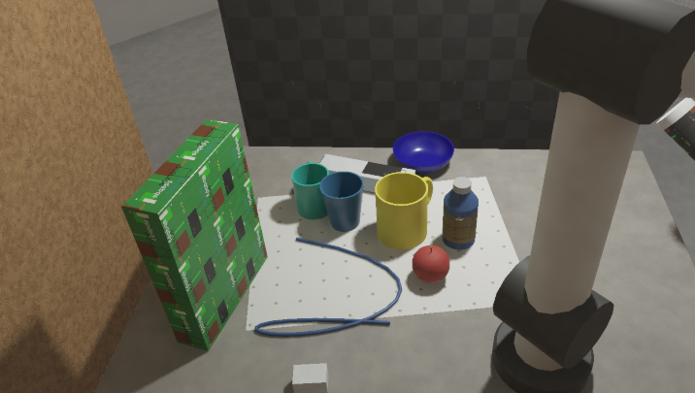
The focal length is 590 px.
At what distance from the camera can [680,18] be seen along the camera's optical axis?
46.4cm

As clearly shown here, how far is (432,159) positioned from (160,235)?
643 millimetres

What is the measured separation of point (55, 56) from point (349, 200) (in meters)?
0.574

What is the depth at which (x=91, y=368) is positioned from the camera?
1.175 metres

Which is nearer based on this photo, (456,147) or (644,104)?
(644,104)

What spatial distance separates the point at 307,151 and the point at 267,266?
341mm

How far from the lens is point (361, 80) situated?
1.431m

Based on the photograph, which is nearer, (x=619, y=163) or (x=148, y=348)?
(x=619, y=163)

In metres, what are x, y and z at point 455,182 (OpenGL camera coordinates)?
(0.178, 0.022, -0.966)

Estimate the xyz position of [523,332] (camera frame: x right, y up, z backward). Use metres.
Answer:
(0.227, -0.175, -0.758)

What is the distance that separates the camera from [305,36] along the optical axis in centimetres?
137.5

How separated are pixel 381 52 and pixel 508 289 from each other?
77.9 cm

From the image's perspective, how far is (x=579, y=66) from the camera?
20.15 inches

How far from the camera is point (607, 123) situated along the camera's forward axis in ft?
1.777

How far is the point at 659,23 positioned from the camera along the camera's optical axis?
0.469m

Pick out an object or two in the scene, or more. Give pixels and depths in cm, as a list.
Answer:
- mug [402, 218]: 98.8 cm
- block [310, 378]: 81.7 cm
- bottle [460, 215]: 97.4 cm

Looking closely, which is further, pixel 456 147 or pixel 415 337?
pixel 456 147

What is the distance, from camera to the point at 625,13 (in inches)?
19.21
